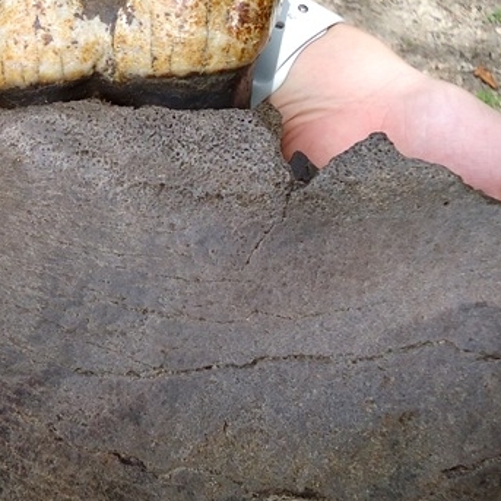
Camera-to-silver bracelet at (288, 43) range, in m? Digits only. 0.602
